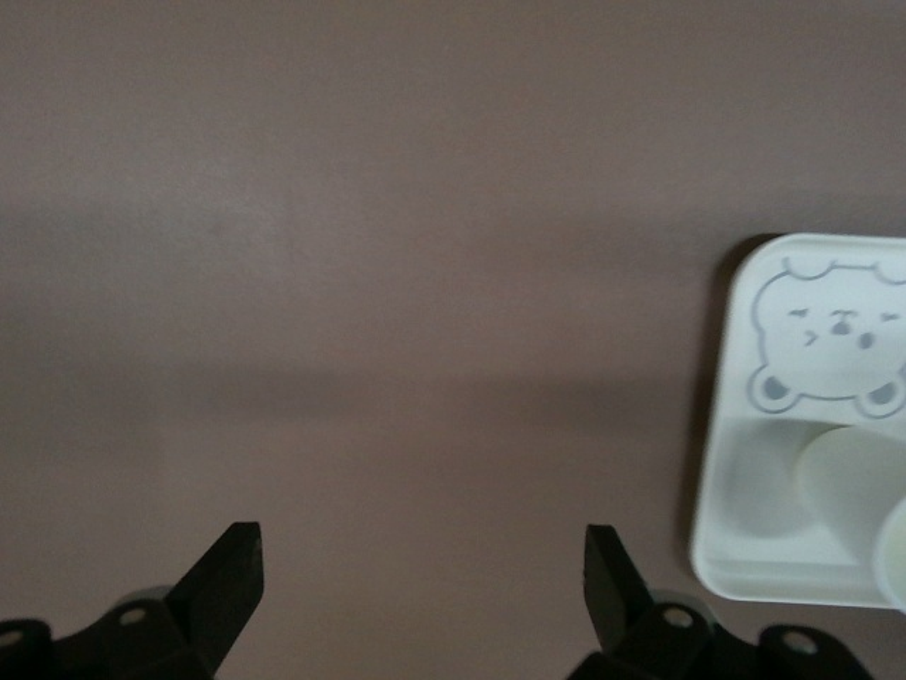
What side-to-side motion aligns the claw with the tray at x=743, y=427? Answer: Right: 179 mm
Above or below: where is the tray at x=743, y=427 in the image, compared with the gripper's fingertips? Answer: Above
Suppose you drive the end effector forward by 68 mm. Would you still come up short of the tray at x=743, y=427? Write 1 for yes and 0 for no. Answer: 1
